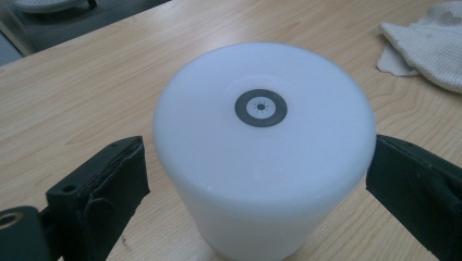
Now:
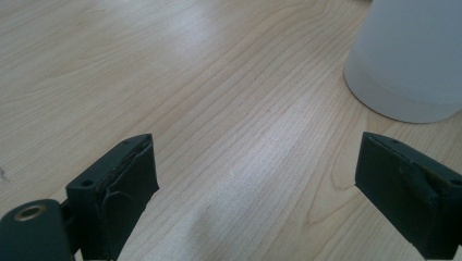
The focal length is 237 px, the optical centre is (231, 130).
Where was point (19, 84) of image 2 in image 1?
hidden
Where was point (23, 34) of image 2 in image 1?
[130, 90]
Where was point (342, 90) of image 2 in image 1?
hidden
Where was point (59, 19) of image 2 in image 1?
[160, 78]
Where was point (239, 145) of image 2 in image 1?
[349, 246]
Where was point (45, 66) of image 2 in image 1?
[152, 128]
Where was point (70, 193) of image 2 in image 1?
on the gripper
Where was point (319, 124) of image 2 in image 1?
hidden
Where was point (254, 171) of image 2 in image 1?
out of view
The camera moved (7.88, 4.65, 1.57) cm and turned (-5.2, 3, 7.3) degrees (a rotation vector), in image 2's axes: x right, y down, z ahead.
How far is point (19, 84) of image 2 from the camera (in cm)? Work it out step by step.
Match in image 1: hidden, so can't triangulate
Depth by eye ~ 20.6 cm
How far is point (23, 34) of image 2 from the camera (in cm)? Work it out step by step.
Match in image 1: (130, 90)
Lens distortion: small
Corrected for the turn = (130, 90) rotated by (5.2, -3, -7.3) degrees = (107, 81)
Parallax in x = 107 - 23 = 84 px
Pixels from centre = 107 - 231 = -124 px
Depth = (focal length * move right - pixels from centre * move ahead) / parallax = (237 * 7.88 - (-124) * 1.57) / 84 = (1867.56 - (-194.68)) / 84 = 2062.24 / 84 = 24.6 cm
